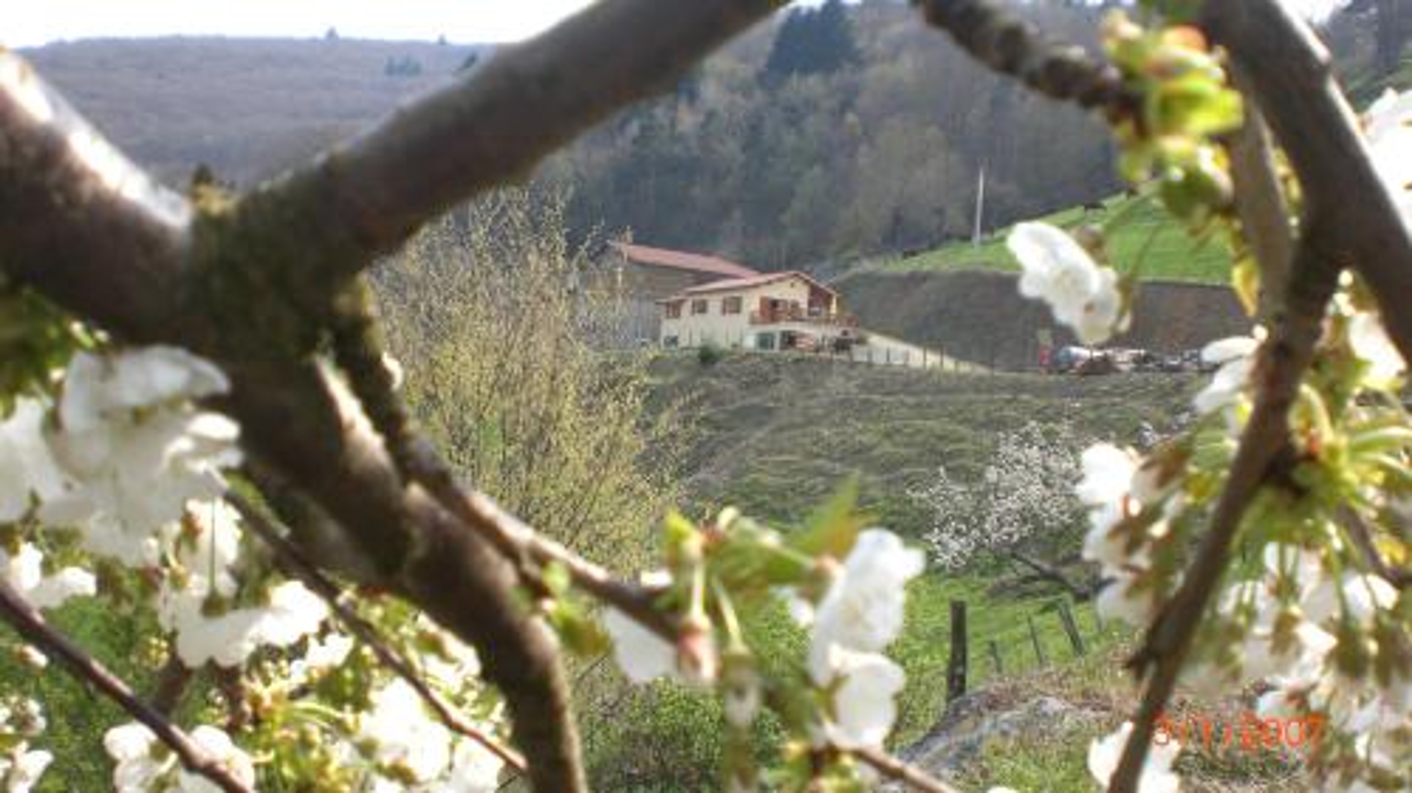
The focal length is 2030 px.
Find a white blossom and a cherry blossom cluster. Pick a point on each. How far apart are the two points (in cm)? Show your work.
White blossom: pixel (136, 447), depth: about 54.6 cm
Cherry blossom cluster: pixel (817, 602), depth: about 55.3 cm
Offset across the image: about 18.9 cm
Depth offset = 55.3 - 54.6 = 0.7 cm
Straight-line distance = sqrt(offset across the image^2 + depth offset^2) = sqrt(18.9^2 + 0.7^2) = 18.9 cm
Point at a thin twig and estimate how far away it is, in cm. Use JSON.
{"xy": [365, 630], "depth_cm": 61.8}
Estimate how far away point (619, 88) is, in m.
0.533
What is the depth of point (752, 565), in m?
0.551
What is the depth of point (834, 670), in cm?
56.6
